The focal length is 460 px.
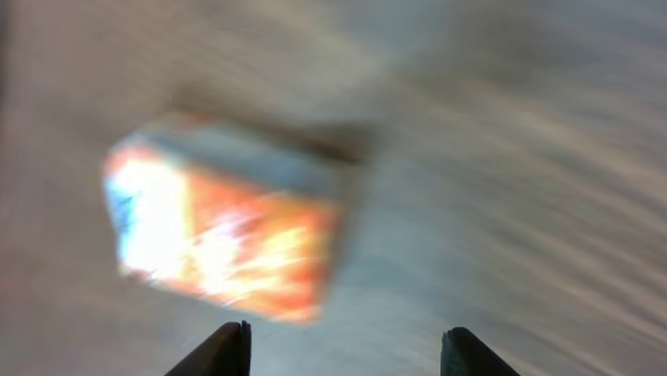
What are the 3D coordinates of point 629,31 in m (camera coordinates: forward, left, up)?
(0.113, -0.076, 0.040)

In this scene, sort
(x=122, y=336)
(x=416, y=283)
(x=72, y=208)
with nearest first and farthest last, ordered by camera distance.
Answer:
(x=416, y=283), (x=72, y=208), (x=122, y=336)

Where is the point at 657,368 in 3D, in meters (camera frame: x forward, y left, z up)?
(0.152, -0.111, -0.062)

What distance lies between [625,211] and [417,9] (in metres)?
0.09

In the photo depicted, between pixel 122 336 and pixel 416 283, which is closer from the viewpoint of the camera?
pixel 416 283

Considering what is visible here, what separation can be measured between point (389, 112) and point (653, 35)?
0.07 meters

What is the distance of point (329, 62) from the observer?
0.455 ft

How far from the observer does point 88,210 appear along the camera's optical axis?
195mm

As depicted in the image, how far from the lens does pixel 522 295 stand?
15.5 centimetres

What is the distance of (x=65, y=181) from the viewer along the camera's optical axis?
0.19m

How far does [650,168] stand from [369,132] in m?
0.08

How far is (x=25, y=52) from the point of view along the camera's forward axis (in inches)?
6.64

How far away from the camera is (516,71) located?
0.12 meters

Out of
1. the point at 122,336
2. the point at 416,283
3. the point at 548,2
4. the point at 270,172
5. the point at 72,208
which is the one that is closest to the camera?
the point at 548,2

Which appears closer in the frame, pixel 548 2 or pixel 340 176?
pixel 548 2

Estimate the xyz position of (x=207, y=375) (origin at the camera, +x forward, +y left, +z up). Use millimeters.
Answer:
(71, 19, -29)

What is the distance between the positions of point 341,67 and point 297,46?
15 millimetres

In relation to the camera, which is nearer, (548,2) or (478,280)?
(548,2)

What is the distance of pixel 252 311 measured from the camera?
0.19 m

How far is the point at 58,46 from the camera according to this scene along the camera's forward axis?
0.538 ft

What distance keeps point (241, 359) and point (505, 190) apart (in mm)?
94

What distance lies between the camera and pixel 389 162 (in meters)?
0.15

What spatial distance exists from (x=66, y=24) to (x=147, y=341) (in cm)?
14.6
